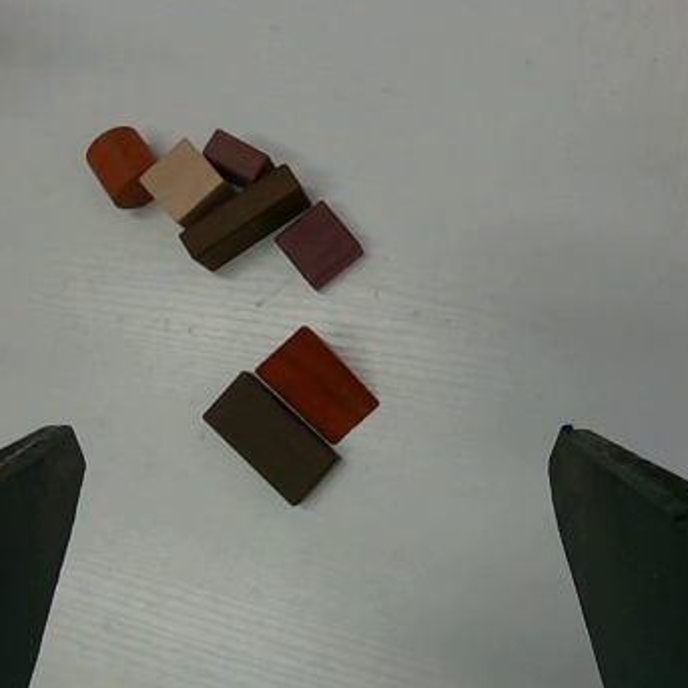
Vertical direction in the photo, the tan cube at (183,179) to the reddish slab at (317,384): down.
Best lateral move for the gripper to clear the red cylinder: right.
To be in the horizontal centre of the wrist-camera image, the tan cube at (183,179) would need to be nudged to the right.
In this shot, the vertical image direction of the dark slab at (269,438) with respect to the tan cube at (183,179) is down.
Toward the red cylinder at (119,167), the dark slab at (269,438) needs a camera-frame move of 7.2 centimetres left, 12.5 centimetres up and 1.8 centimetres forward.
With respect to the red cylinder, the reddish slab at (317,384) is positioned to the right in the frame.
